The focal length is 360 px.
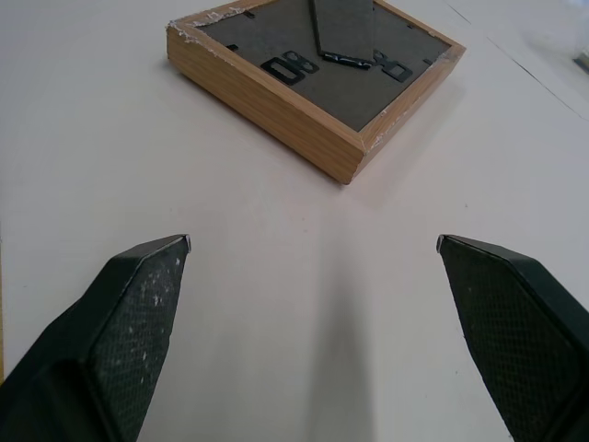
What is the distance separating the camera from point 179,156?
0.539 ft

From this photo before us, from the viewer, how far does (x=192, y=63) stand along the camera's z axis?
0.18m

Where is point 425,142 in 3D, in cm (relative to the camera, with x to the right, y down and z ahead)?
(8.5, -4.9, 22.6)

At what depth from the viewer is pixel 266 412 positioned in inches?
4.43

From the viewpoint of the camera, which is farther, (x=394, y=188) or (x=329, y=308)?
(x=394, y=188)

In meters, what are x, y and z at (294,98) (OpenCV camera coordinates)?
(0.002, -0.056, 0.167)

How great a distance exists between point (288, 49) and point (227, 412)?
17.3cm

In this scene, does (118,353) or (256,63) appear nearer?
(118,353)

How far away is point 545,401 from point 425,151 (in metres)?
0.18

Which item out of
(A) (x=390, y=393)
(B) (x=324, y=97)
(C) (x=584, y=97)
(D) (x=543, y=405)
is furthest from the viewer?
(C) (x=584, y=97)

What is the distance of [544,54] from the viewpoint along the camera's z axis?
0.38 meters

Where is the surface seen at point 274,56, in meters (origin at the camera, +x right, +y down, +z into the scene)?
(-0.008, -0.084, 0.185)

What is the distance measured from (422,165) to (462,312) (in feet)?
0.45

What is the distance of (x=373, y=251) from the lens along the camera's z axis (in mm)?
161

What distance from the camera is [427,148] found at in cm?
22.2

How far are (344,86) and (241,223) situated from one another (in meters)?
0.09

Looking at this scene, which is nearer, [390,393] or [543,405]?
[543,405]

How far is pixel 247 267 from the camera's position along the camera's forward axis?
138mm

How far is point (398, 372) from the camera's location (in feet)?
0.43

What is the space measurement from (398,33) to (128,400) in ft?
0.85

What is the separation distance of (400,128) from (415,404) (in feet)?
0.53

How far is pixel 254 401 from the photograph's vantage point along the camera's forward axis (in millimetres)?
113

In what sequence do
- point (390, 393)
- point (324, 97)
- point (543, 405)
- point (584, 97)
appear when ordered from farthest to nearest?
point (584, 97), point (324, 97), point (390, 393), point (543, 405)
